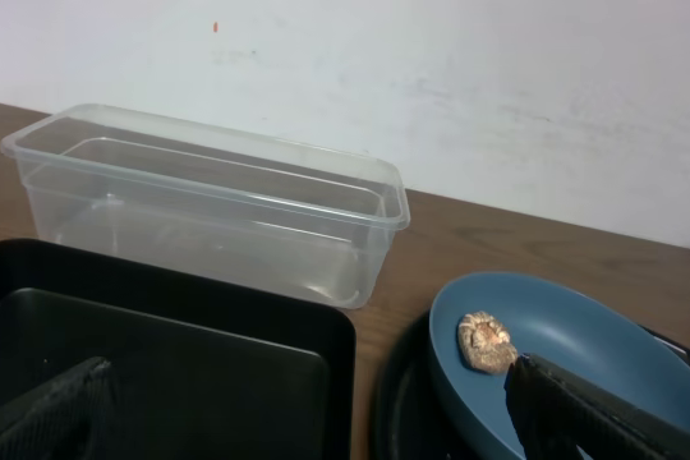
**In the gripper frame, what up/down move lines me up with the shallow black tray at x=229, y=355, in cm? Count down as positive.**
13.9

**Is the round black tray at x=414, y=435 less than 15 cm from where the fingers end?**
No.

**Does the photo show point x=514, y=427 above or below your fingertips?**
Below.

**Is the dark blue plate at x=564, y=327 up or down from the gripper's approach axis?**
down

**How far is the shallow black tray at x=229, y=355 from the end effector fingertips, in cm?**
21.8

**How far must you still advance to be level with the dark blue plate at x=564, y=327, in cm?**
21.3

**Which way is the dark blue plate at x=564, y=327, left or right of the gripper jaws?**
right

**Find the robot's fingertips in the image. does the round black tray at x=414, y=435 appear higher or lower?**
Lower.

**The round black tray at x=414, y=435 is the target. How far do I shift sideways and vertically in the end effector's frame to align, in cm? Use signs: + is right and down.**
6.6, 16.7

